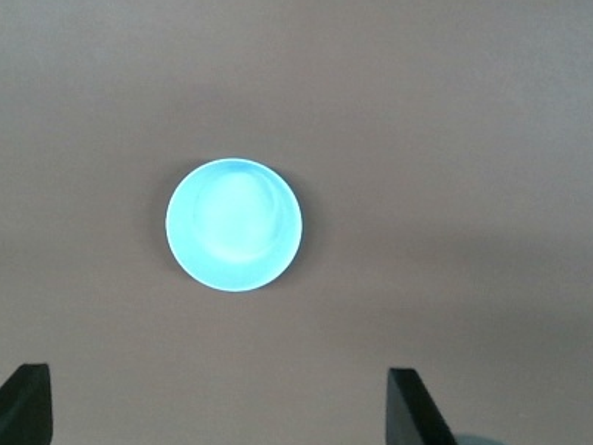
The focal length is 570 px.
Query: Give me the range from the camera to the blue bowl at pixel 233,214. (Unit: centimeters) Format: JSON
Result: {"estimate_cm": 54.2}
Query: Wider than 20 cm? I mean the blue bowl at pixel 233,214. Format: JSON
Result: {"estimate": false}
